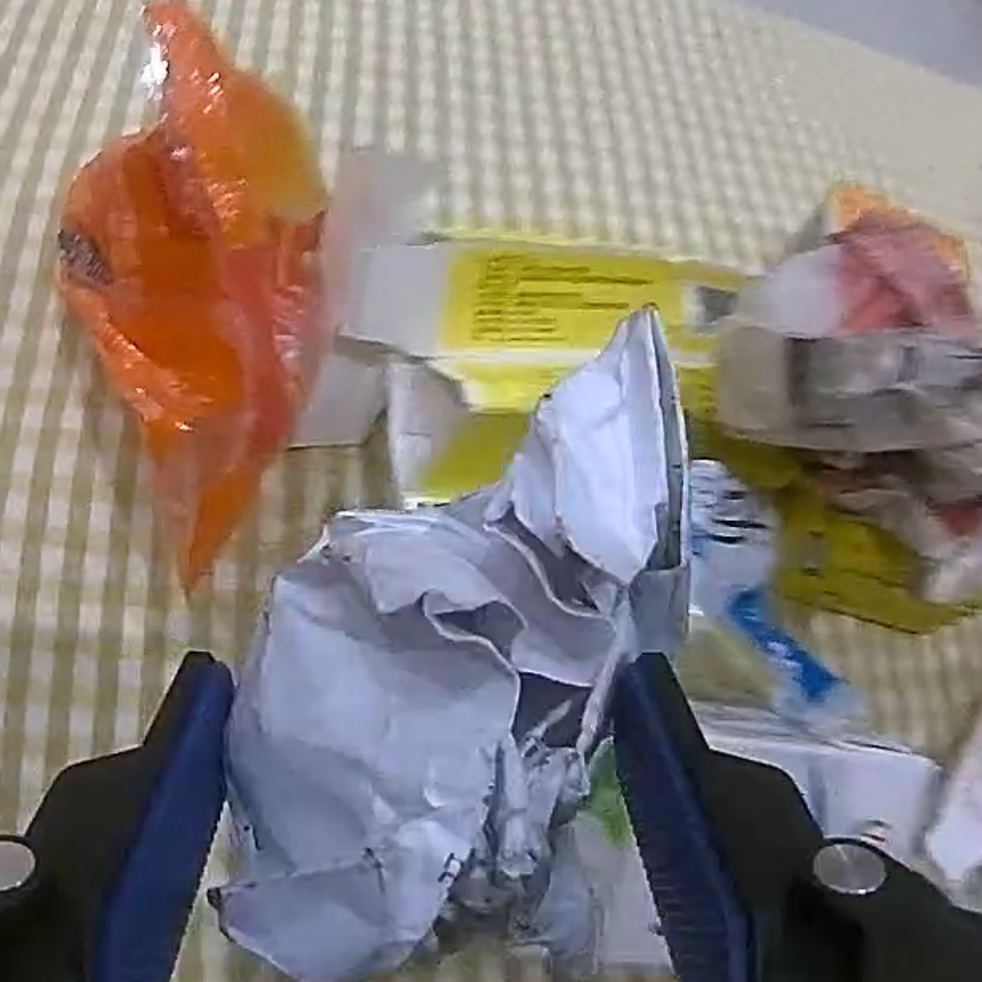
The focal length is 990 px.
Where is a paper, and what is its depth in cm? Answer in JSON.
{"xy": [428, 673], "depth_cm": 11.0}
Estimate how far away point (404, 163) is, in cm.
21.9
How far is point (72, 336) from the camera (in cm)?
24.0
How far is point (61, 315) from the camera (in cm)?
24.1
